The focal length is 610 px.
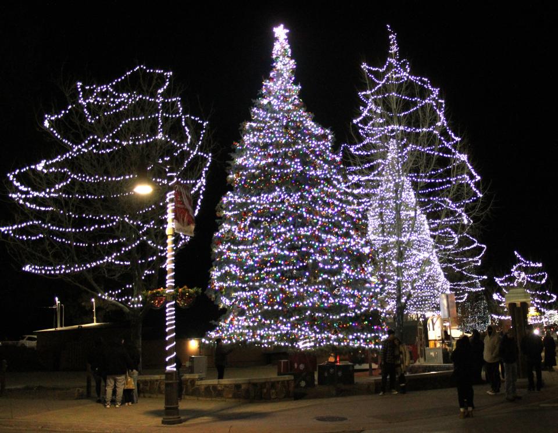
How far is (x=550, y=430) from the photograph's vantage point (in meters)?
9.80

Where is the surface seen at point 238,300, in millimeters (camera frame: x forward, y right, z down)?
(19109, -1259, 2627)

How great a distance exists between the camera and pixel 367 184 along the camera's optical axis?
86.7ft

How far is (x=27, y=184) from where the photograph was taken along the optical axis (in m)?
23.4

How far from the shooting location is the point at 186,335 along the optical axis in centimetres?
3891

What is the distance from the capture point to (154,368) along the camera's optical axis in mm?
32469

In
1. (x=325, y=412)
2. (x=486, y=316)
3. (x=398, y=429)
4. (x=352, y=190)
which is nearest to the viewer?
(x=398, y=429)

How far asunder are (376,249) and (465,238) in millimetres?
17682

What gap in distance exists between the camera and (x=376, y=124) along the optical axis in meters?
24.5

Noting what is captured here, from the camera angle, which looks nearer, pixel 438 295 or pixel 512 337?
pixel 512 337

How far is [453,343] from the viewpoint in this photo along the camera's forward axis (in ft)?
88.9

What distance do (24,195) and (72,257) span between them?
383 centimetres

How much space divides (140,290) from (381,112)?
11577 mm

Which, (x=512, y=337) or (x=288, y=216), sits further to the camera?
(x=288, y=216)

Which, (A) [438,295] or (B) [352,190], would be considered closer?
(B) [352,190]

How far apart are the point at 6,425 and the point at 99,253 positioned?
13.4 meters

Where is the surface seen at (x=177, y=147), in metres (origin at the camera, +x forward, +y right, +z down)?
(24.27, -4.01, -2.71)

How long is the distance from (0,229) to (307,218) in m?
10.1

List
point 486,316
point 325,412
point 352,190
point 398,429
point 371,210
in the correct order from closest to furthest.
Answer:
point 398,429
point 325,412
point 352,190
point 371,210
point 486,316

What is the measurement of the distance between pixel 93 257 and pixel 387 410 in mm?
16853

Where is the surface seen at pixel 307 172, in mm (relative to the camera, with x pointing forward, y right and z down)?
(19891, 933, -1433)

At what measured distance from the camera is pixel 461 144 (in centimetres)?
2473

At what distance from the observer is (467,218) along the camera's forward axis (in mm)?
23969
